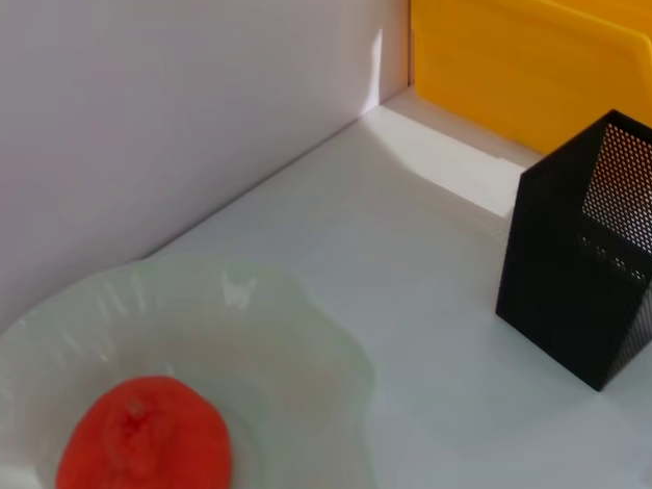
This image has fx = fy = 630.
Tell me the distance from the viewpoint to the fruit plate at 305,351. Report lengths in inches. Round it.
Depth: 14 inches.
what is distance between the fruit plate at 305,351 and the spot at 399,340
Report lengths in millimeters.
The distance is about 58 millimeters.
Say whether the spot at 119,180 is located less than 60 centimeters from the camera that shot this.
yes
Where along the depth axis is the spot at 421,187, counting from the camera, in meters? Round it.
Somewhere near 0.46 meters.
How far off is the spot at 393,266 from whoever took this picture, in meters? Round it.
The spot at 393,266 sits about 0.41 meters away.
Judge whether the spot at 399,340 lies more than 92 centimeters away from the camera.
no
